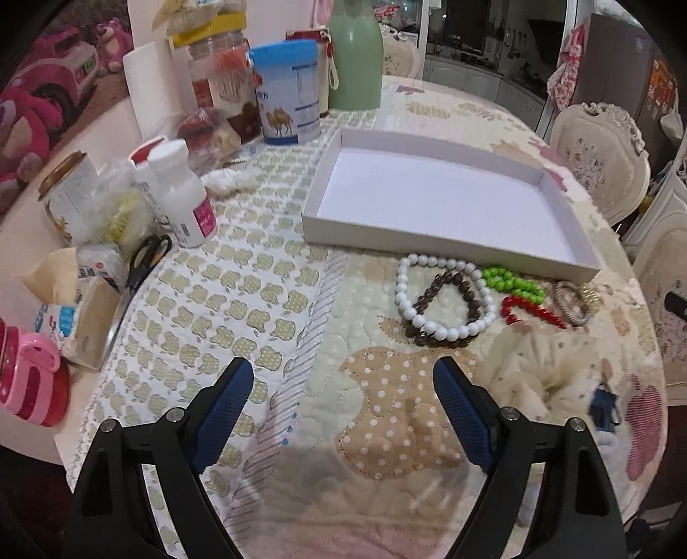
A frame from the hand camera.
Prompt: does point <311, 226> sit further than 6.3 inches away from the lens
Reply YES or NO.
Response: YES

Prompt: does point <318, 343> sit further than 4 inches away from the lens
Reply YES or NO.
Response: YES

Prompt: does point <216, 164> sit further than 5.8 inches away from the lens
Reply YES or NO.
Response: YES

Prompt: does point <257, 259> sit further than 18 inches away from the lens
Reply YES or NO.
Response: NO

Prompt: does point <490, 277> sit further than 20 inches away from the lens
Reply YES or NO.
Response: NO

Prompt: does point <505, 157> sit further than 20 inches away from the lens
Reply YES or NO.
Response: NO

